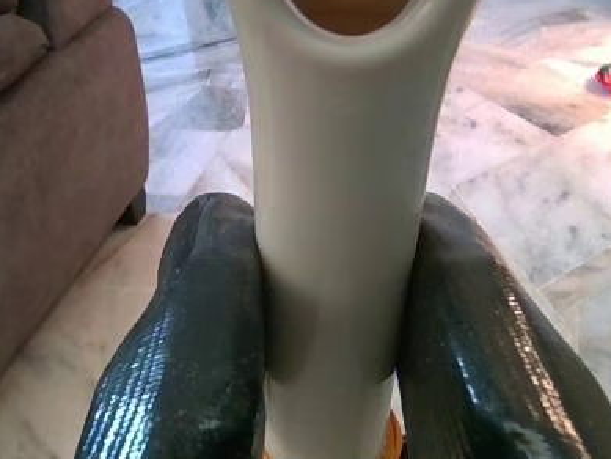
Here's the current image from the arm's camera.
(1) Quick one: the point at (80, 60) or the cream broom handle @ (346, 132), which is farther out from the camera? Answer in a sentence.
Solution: Of the cream broom handle @ (346, 132) and the point at (80, 60), the one sitting further away is the point at (80, 60).
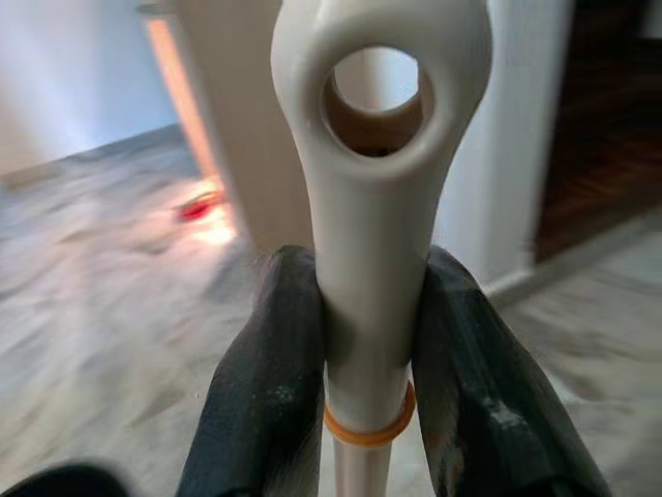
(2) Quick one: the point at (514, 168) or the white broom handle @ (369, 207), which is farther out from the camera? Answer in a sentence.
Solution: Of the white broom handle @ (369, 207) and the point at (514, 168), the one sitting further away is the point at (514, 168).
